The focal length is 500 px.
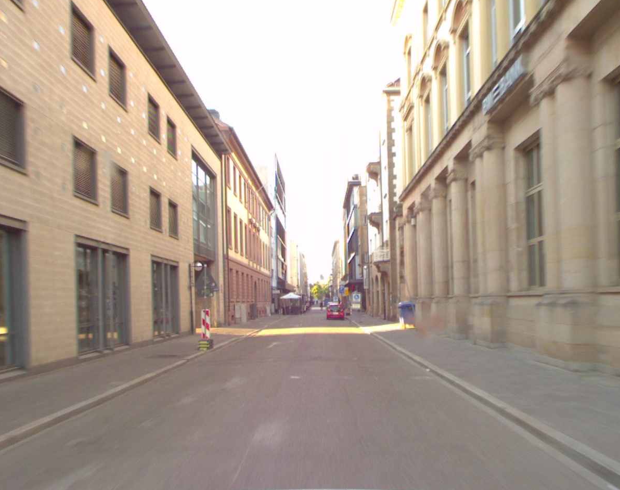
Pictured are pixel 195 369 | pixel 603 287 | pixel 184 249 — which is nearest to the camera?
pixel 603 287

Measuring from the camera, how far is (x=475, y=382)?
9.02 metres

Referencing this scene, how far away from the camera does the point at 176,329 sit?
22.8 metres

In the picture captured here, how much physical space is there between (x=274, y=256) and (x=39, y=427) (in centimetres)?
6424

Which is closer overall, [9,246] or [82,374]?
[82,374]

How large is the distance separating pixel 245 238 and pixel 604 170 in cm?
3596

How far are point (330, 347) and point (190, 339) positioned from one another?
7699mm

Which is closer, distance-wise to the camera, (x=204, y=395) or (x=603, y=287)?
(x=204, y=395)

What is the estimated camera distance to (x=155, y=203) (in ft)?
68.0

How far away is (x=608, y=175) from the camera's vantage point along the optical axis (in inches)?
378

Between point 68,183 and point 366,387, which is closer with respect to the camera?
point 366,387

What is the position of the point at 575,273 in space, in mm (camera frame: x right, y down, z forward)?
(5133, 570, 9781)

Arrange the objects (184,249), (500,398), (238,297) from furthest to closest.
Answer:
(238,297) → (184,249) → (500,398)

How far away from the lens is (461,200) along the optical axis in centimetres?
1819

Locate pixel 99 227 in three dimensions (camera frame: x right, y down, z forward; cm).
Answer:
(-621, -48, 1495)

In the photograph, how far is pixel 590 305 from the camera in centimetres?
950

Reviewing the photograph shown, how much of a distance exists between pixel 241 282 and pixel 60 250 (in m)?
27.7

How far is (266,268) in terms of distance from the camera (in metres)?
59.2

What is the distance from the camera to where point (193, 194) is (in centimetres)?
2638

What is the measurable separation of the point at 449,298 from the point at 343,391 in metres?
13.1

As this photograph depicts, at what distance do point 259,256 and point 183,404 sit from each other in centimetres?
4587

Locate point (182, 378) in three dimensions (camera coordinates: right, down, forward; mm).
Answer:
(-2877, 2992, 11119)

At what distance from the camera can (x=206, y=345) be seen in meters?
17.5
